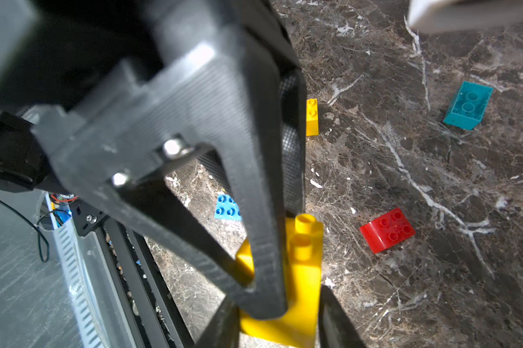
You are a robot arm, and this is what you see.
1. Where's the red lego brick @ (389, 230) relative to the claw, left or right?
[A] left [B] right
[B]
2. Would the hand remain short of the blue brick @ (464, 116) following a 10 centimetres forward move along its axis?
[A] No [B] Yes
[B]
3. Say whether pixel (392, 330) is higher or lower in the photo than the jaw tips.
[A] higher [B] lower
[B]
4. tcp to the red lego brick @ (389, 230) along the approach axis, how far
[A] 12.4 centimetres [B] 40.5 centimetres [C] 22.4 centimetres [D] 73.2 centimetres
[A]
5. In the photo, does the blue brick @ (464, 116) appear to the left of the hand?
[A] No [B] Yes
[A]
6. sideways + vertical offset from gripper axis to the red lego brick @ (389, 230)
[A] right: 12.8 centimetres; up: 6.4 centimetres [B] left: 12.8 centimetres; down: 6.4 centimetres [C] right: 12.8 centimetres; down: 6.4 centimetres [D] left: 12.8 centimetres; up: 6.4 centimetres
[C]
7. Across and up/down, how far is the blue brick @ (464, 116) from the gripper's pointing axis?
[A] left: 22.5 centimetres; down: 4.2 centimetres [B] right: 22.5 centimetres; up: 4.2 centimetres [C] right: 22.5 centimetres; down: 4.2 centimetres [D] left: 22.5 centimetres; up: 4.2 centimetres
[B]
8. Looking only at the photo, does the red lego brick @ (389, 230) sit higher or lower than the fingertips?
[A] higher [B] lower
[A]
